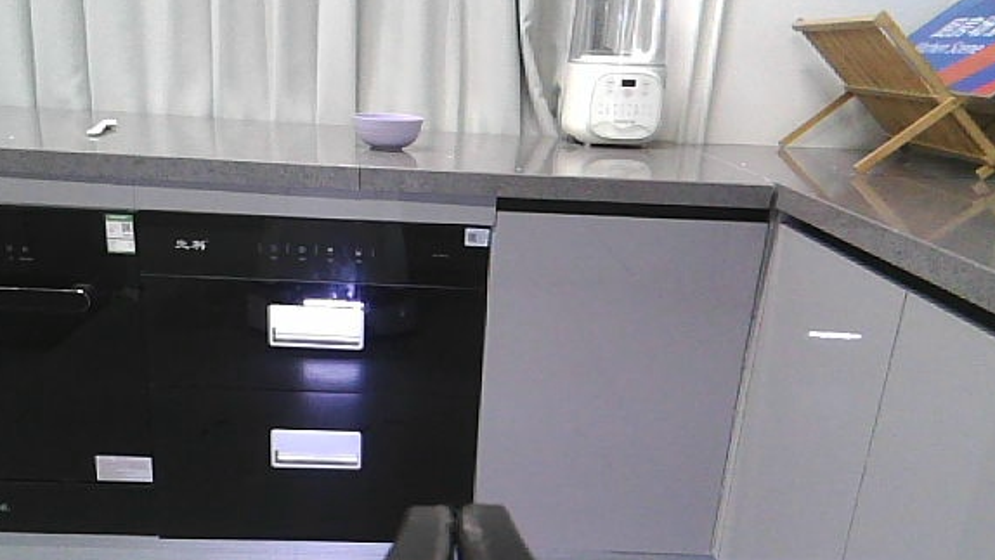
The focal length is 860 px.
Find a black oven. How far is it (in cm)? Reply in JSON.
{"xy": [314, 345], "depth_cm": 150.0}
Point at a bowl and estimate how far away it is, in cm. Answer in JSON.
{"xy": [387, 130], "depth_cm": 153.9}
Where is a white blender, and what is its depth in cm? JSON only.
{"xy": [611, 99], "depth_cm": 176.2}
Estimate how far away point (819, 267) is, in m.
1.260
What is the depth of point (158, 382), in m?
1.515
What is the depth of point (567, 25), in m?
1.936
